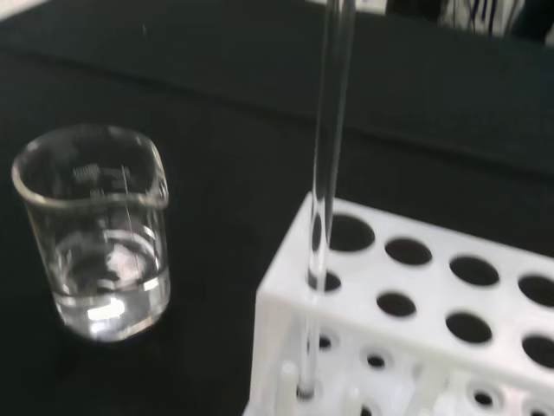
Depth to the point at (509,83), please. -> It's 59.1 centimeters away.
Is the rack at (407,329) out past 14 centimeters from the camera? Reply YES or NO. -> YES.
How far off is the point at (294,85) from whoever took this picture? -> It's about 55.4 centimeters away.
